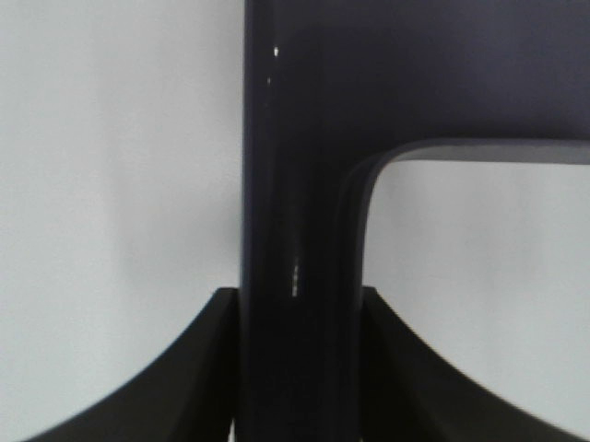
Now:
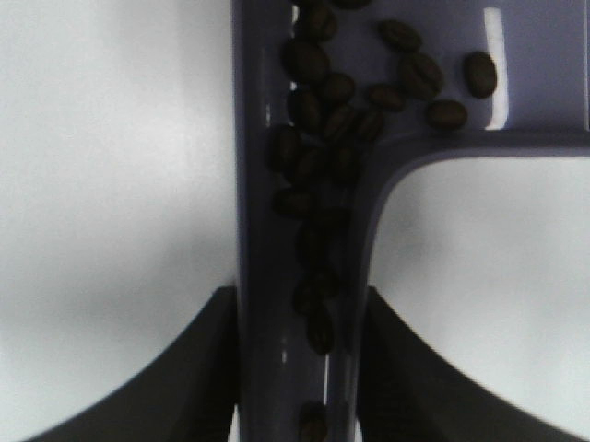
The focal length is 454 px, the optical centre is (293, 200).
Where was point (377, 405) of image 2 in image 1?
on the gripper
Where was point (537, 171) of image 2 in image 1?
[517, 175]
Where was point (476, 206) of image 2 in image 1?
[477, 198]
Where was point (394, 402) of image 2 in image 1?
on the gripper
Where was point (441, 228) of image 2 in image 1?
[454, 212]
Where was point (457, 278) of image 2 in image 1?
[467, 247]
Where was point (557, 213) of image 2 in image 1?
[532, 202]
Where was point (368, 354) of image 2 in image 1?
on the gripper
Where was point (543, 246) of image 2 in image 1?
[524, 225]
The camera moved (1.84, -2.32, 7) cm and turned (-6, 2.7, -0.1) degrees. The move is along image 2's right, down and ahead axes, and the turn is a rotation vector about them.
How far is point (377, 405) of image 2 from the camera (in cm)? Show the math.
Match in image 1: it moves with the camera, so can't triangulate
Depth by eye ≈ 9.5 cm
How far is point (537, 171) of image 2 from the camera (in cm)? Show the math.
Match in image 1: (517, 175)
Lens distortion: small
With the camera's turn undone = (517, 175) rotated by (6, -2.7, 0.1) degrees = (493, 128)
Shift in x = 493 - 537 = -44 px
Pixels from centre = 493 - 293 = 200 px
Depth = (focal length * move right - pixels from centre * move ahead) / shift = (454 * 1.84 - 200 * 7) / (-44) = (835.36 - 1400) / (-44) = -564.64 / (-44) = 12.8 cm
